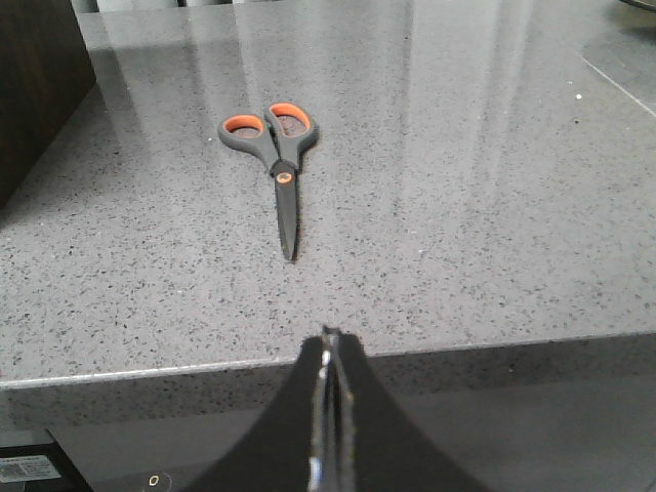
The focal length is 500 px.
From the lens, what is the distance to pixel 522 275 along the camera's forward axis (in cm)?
28.9

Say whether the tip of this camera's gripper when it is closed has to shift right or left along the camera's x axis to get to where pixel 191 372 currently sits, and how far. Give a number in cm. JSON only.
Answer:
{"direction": "left", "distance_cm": 7.0}

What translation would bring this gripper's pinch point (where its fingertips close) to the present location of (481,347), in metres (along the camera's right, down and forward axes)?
(0.074, 0.025, 0.136)

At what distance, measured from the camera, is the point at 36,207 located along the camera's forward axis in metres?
0.358

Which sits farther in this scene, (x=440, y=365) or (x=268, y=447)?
(x=440, y=365)

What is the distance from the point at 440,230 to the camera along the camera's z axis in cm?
32.3

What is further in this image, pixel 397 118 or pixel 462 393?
pixel 397 118

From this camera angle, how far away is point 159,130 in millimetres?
444

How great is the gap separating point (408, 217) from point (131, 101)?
31.5 centimetres

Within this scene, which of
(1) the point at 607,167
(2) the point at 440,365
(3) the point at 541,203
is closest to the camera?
(2) the point at 440,365

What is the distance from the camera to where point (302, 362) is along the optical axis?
0.098 meters

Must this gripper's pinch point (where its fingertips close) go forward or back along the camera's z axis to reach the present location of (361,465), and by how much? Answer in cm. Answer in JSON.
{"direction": "back", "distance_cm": 5.0}

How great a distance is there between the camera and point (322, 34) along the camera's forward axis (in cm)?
63.5

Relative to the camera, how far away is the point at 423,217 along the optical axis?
1.095 feet

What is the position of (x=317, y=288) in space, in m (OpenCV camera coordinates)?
(-0.008, 0.030, 0.287)

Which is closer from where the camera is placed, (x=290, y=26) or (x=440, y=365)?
(x=440, y=365)

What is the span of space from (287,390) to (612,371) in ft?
0.812

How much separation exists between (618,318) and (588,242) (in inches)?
2.39

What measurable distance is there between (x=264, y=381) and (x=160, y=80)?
0.395 meters

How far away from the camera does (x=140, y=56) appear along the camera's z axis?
59.1 cm

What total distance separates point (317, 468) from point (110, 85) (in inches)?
21.50

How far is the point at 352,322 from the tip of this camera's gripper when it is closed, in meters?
0.150

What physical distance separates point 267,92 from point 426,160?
197 mm

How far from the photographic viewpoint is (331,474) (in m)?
0.101

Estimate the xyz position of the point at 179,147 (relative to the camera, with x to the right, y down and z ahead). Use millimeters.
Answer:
(-127, -74, 421)

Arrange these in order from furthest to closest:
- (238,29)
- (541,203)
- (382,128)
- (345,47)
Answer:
(238,29) → (345,47) → (382,128) → (541,203)

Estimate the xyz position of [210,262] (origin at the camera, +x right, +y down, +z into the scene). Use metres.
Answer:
(-0.074, 0.017, 0.307)
